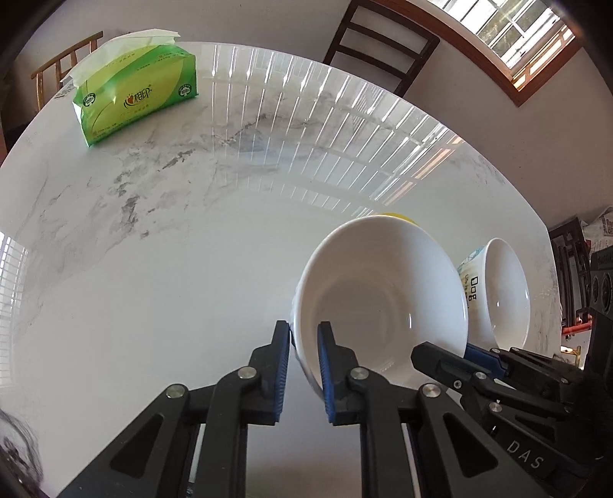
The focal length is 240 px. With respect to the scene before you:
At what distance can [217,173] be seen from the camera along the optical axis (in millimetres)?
176

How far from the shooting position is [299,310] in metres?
0.103

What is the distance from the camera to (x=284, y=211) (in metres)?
0.182

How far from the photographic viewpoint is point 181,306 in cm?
14.1

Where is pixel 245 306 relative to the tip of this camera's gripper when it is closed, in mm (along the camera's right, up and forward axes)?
(-38, 7, 23)

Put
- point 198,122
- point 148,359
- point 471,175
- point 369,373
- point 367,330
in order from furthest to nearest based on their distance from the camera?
point 471,175, point 198,122, point 367,330, point 148,359, point 369,373

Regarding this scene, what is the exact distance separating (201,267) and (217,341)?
5.2cm

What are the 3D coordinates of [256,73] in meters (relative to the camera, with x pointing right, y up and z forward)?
(-0.061, 0.256, 0.233)

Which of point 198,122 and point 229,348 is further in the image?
point 198,122

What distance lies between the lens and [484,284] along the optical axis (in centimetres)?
14.1

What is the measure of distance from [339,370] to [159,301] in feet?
0.409

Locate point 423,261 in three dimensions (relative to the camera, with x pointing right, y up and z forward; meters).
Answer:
(0.084, 0.002, 0.149)

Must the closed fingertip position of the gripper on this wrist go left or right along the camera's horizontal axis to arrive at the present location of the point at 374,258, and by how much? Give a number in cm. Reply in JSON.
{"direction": "right", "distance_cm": 5.0}

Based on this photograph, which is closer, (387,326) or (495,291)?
(387,326)

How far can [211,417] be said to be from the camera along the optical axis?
2.17 inches

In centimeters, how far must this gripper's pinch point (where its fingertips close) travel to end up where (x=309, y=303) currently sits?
2.2

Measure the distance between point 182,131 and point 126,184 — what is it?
7.5cm

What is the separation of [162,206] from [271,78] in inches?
8.93

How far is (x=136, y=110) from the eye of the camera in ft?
0.497

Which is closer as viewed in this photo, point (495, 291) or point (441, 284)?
point (441, 284)

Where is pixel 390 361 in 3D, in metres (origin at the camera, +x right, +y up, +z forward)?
(0.065, -0.071, 0.156)

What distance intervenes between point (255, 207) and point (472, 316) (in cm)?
19.5

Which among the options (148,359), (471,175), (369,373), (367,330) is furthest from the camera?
(471,175)

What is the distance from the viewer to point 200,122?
187 mm

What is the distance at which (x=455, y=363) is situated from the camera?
0.104 metres

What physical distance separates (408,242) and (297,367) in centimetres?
11.3

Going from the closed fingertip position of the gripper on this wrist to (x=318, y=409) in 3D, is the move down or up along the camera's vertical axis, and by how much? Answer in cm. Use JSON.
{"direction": "down", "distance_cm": 6.8}
